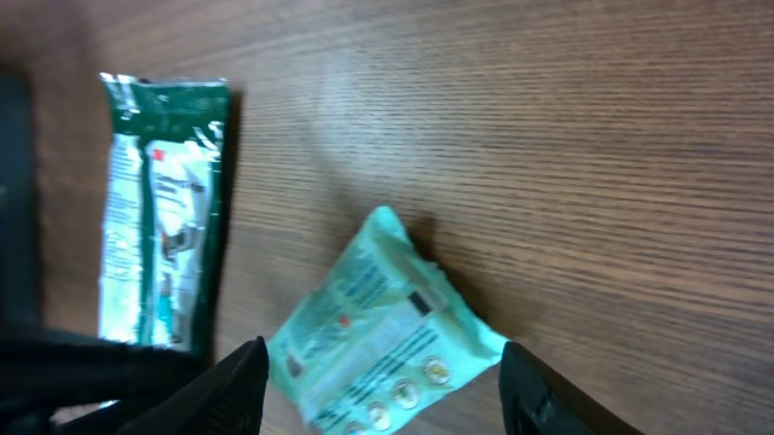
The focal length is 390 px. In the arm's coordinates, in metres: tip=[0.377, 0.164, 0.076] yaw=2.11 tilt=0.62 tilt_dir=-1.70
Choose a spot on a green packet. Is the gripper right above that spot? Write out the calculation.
Green packet: at (382, 342)
Where the gripper would land: (481, 286)
Offset right in the image ≈ -0.034 m
Offset up in the image ≈ -0.023 m
Image right, in the arm's axes = (cos(yaw), sin(yaw)) = (cos(2.11), sin(2.11)) = (-0.513, 0.858)
Image up, in the arm's axes = (-sin(yaw), cos(yaw)) = (-0.858, -0.513)
Move = offset right × image right + offset up × image up = -0.034 × (-0.513, 0.858) + (-0.023) × (-0.858, -0.513) = (0.037, -0.017) m
New position = tip + move = (0.377, 0.164) + (0.037, -0.017) = (0.414, 0.147) m
Distance to move = √(0.037² + (-0.017)²) = 0.041 m
Lined up (within 0.02 m)? 0.041 ≥ 0.02, so no
